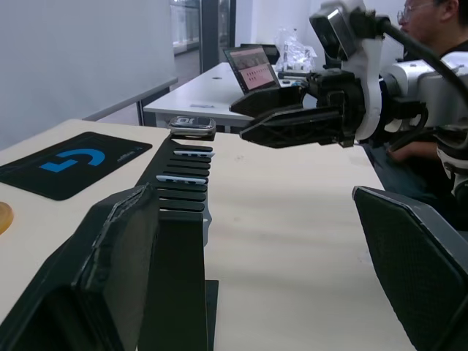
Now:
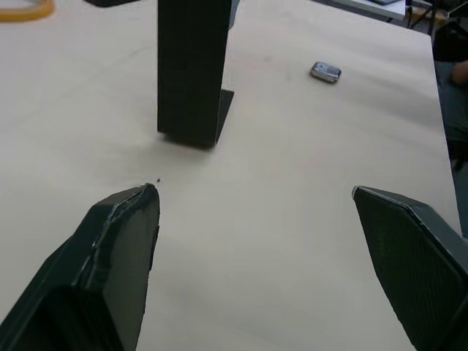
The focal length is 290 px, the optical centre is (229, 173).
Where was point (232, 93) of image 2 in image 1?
[216, 283]
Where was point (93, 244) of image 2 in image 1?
on the gripper
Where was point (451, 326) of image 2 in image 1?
on the gripper
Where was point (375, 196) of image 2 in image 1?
on the gripper
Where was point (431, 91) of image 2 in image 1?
hidden
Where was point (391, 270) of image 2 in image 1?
on the gripper
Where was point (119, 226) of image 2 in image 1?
on the gripper
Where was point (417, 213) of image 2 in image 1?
on the gripper
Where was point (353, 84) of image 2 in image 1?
[323, 225]
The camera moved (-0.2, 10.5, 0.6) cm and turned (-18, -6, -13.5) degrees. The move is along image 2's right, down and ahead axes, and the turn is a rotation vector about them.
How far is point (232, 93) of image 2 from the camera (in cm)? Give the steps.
In image 1: (216, 283)
Lens distortion: small
With the camera's turn undone = (216, 283) rotated by (18, 6, 13.5) degrees = (233, 185)
Shift in y = 185 - 93 = 92 px
Pixels from centre = 185 - 173 = 12 px
Depth = (focal length * move down - pixels from centre * move ahead) / shift = (290 * 10.5 - 12 * 0.6) / 92 = (3045 - 7.2) / 92 = 3037.8 / 92 = 33.0 cm
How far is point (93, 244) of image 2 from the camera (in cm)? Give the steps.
In image 1: it moves with the camera, so can't triangulate
Depth ≈ 5.9 cm
